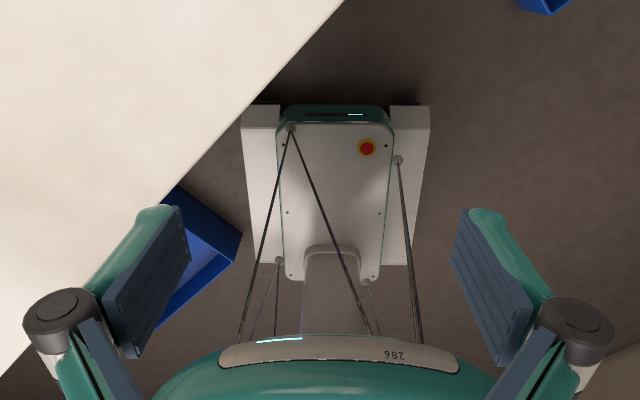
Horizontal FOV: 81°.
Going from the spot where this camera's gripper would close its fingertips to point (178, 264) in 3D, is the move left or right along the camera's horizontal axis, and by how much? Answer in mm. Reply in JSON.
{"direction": "left", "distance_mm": 49}

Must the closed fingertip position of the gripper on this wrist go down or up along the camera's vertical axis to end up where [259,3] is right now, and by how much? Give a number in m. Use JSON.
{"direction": "up", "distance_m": 0.172}

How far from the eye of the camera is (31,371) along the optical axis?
72.81 inches

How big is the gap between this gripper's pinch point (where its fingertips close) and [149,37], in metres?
0.28

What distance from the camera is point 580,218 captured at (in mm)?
1294

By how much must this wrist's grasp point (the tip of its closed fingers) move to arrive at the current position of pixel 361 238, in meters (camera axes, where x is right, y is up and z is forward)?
(0.121, -0.100, 0.956)

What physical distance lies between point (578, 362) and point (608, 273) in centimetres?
170.7

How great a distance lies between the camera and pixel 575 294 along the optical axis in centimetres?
148.2

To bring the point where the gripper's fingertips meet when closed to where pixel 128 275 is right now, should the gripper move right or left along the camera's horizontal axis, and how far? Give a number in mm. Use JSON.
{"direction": "left", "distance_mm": 51}

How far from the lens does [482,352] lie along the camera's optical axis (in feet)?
5.52

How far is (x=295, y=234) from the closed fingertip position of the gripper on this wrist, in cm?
96.1

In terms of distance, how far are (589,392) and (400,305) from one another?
942 millimetres

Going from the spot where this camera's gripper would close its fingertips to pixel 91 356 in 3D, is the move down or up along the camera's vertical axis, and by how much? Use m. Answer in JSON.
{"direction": "down", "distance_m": 0.021}

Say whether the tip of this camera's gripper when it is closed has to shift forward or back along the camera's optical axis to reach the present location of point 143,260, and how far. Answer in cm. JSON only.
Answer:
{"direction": "back", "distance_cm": 2.9}

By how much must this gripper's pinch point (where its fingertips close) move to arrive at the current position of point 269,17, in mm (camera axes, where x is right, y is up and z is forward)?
(-42, 163, 174)

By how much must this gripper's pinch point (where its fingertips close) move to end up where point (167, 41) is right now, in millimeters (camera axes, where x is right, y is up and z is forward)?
(-131, 148, 186)

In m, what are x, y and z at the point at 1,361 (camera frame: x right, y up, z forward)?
(-0.482, -0.244, 0.568)

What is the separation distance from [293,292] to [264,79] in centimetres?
127.6

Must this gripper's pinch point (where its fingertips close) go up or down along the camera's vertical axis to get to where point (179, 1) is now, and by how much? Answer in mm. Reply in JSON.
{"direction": "up", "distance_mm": 174}

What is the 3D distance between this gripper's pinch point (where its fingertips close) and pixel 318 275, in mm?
888
